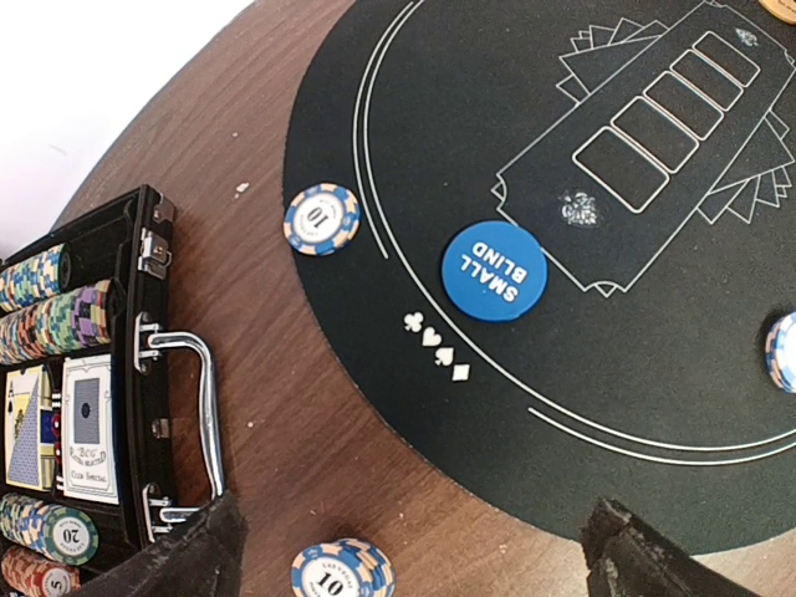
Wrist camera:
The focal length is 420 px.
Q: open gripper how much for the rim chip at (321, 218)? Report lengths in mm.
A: The real-world width of the rim chip at (321, 218) is close to 42 mm.
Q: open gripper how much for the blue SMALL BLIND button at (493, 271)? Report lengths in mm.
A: The real-world width of the blue SMALL BLIND button at (493, 271) is close to 50 mm.
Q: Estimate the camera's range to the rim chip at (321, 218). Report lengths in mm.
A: The rim chip at (321, 218) appears at a camera distance of 209 mm.
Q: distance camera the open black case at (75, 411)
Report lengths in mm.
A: Along the camera's viewing axis, the open black case at (75, 411) is 201 mm out.
